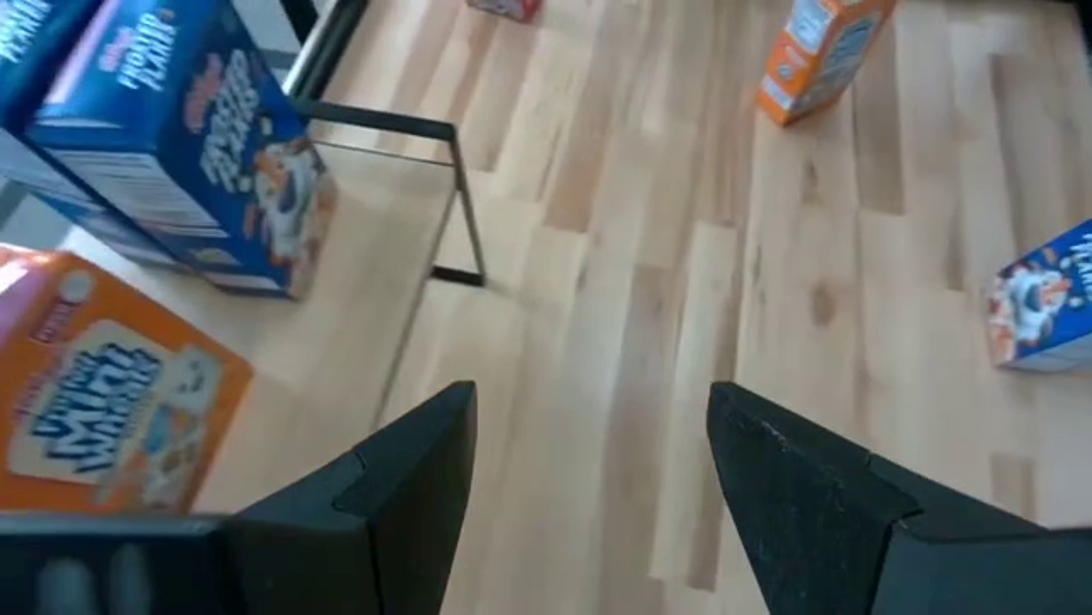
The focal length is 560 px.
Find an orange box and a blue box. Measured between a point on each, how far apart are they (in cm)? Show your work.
Orange box: pixel (828, 35), depth: about 42.3 cm
Blue box: pixel (168, 120), depth: about 17.8 cm
Gap in the image plane: about 37.2 cm
Depth gap = 42.3 - 17.8 = 24.5 cm
Total distance = sqrt(gap in the image plane^2 + depth gap^2) = sqrt(37.2^2 + 24.5^2) = 44.5 cm
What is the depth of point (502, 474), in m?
0.391
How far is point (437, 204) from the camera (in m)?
0.305
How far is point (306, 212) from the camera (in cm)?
27.2
